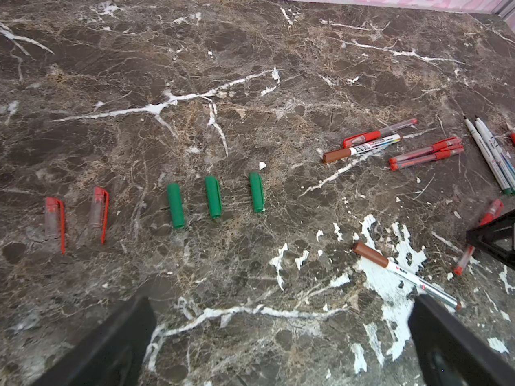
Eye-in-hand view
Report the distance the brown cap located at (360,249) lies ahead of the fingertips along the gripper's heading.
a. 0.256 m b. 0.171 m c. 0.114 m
b
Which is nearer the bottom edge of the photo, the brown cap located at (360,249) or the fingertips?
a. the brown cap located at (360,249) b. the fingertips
b
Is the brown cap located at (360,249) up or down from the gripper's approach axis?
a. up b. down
b
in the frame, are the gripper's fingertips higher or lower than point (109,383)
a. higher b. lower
a
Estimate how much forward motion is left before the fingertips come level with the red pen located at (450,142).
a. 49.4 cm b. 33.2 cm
b
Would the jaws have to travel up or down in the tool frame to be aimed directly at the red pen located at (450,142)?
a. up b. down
b
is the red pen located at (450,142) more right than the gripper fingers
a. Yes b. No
a
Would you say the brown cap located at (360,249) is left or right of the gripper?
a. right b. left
a
